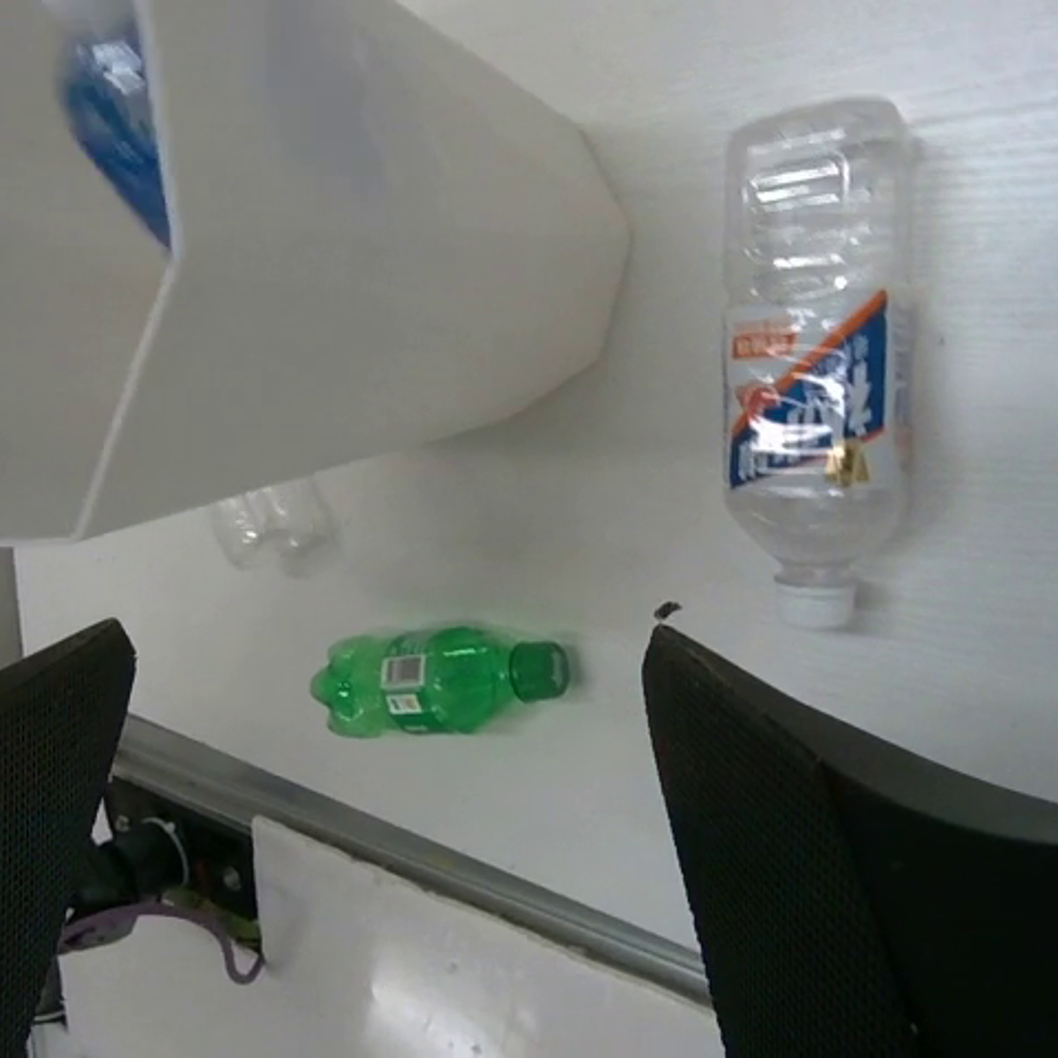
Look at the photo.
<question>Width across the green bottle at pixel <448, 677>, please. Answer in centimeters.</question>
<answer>5.3</answer>
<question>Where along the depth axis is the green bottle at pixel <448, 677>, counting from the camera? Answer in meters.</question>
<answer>0.461</answer>
